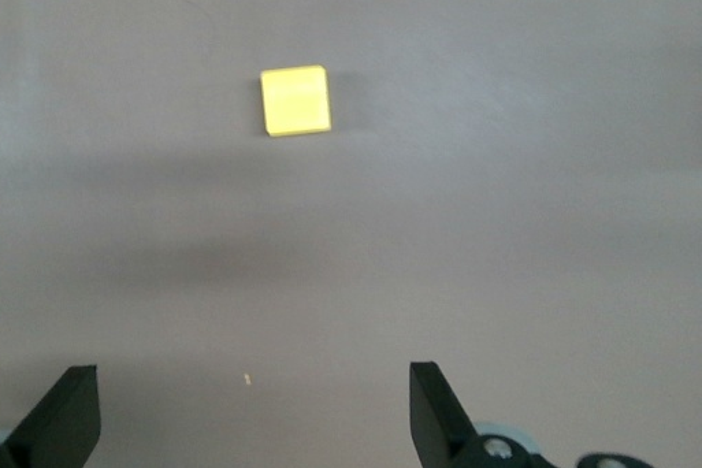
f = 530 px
[request] Which way should the end effector shift to line up with the yellow block at (x=293, y=92), left or right?
[reply] My answer: right.
[request] Tool tip moves 17 cm along its heading. Still short of the yellow block at (x=293, y=92) afterwards? Yes or no?
[reply] Yes
[request] What is the vertical displacement of the yellow block at (x=293, y=92) from the gripper axis in the gripper's frame?
[reply] Shift 9.8 cm up to line up.
